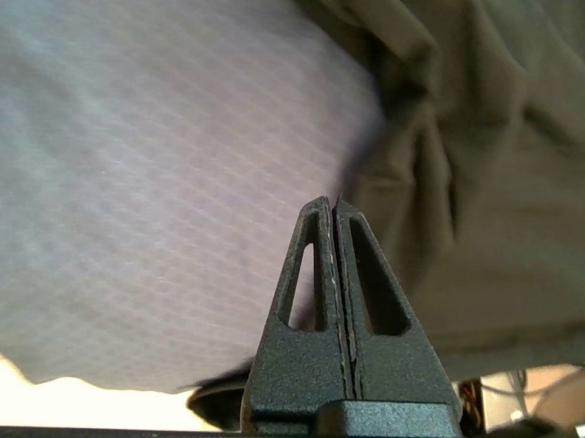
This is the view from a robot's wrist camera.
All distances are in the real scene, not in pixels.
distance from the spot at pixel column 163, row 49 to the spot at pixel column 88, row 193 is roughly 7 cm
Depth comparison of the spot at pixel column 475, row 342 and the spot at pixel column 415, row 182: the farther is the spot at pixel column 475, row 342.
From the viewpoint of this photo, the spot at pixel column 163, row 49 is 17 cm away.
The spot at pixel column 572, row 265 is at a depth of 25 cm.
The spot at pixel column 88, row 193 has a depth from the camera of 17 cm.
